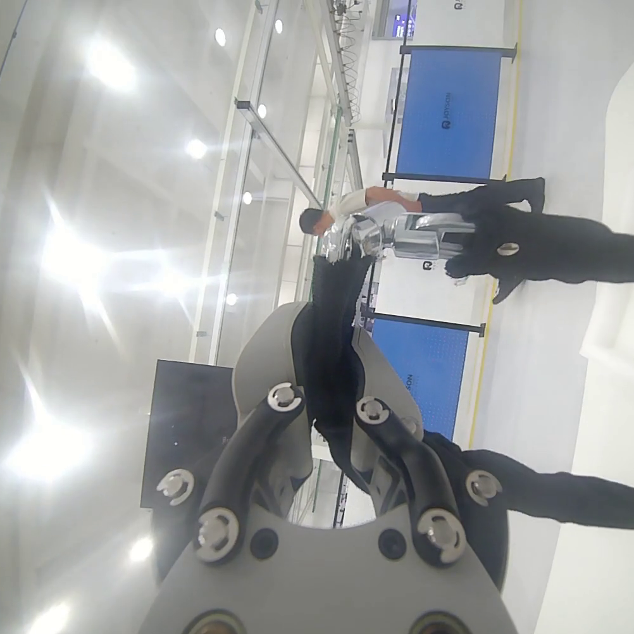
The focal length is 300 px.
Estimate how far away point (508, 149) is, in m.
3.022
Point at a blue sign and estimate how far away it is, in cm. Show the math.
Location: (453, 87)
Endpoints: (442, 176), (456, 48)
Apparent size = √((456 − 442)² + (176 − 48)²) = 129 px
True size ≈ 131.9 cm
Distance from the camera = focal length × true size ÷ apparent size = 300 × 131.9 ÷ 129 = 306.7 cm
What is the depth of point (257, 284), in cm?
492.8
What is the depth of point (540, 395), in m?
1.837
